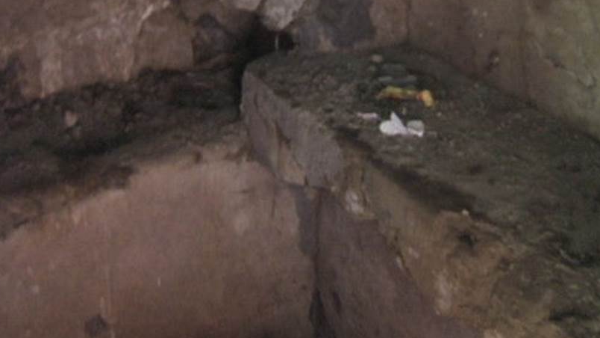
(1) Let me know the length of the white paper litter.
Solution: approximately 0.10 meters
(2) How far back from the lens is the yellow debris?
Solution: approximately 2.38 meters
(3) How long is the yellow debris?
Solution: approximately 0.13 meters
